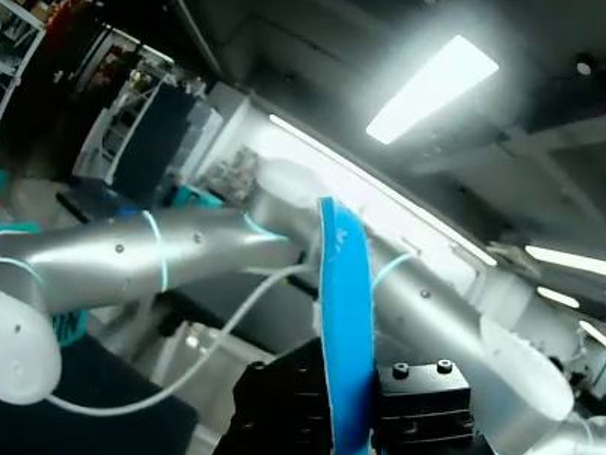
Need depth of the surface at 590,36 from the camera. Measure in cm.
113.2 cm
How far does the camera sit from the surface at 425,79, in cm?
216.3 cm
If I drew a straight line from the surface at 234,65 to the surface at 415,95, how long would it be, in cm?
362.3 cm
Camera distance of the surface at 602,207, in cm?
236.9 cm
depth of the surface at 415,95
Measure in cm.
245.9 cm
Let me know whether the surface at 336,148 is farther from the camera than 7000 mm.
Nope
